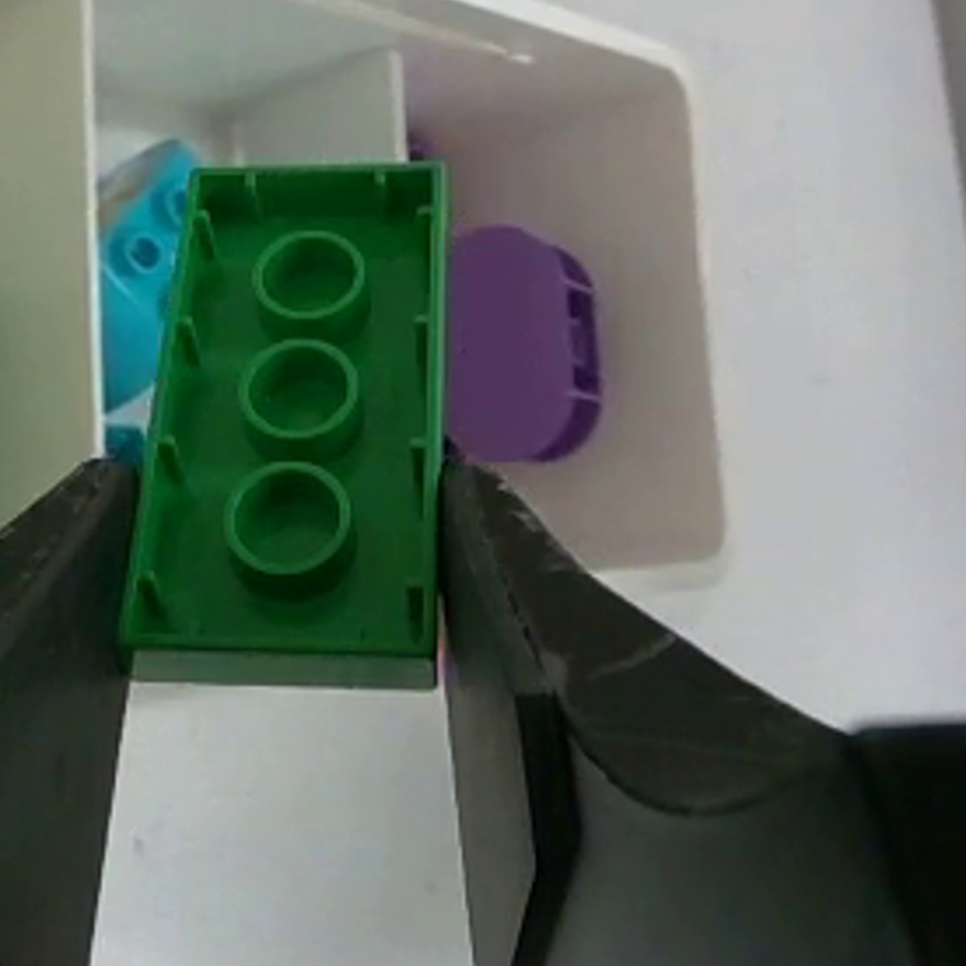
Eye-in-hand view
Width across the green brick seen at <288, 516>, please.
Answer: Around 3.1 cm.
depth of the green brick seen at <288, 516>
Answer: Around 14.1 cm.
